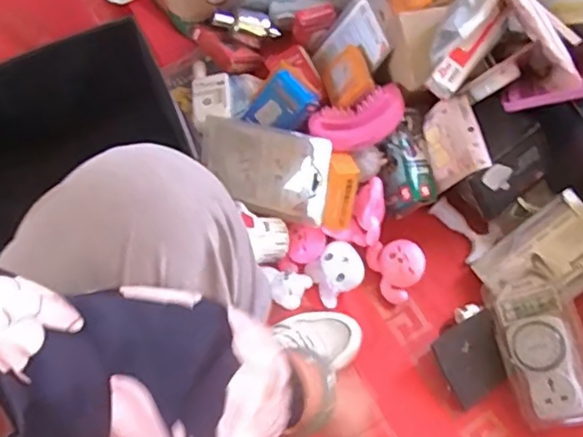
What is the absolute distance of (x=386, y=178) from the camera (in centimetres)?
82.0

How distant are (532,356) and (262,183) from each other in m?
0.427

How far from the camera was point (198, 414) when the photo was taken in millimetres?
348

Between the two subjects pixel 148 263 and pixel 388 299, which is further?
pixel 388 299

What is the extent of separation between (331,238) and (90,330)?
0.561m

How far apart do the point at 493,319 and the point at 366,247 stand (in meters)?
0.200

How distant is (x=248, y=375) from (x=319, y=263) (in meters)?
0.453

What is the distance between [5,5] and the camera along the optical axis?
1.073 meters

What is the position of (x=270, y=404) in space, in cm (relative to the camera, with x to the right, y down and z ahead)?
(-1.4, 12.3, 38.5)

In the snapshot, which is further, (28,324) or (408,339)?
(408,339)

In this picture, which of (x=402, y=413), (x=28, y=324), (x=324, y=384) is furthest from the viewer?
(x=402, y=413)

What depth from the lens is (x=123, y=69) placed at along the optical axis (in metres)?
0.821

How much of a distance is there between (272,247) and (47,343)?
1.794ft

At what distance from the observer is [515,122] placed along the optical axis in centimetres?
75.0

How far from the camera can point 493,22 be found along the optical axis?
0.756 meters

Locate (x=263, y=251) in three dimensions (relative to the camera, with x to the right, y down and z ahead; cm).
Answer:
(-3.8, 4.5, 79.7)

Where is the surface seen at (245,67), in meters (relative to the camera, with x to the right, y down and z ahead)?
(-0.075, -0.246, 0.947)

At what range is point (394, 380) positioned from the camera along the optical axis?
796mm

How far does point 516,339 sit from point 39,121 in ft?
2.390

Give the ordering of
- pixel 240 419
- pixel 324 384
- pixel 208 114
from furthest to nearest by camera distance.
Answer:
1. pixel 208 114
2. pixel 324 384
3. pixel 240 419

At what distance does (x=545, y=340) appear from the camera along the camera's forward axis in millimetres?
732

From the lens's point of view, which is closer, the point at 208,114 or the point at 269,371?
the point at 269,371

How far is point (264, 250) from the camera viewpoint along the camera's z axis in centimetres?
79.7
